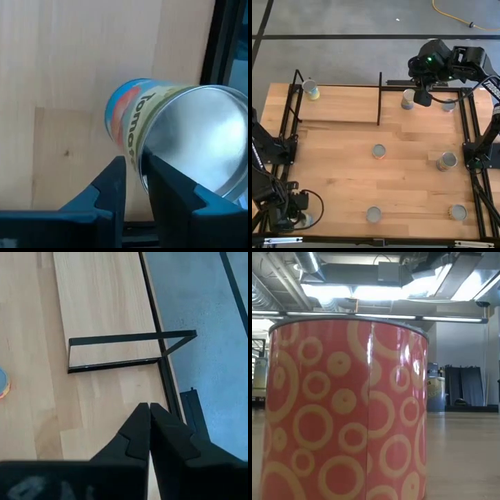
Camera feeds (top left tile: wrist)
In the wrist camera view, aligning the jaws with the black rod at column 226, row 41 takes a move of 8.5 cm to the right and 5.9 cm up.
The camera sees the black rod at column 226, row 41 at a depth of 18.5 cm.
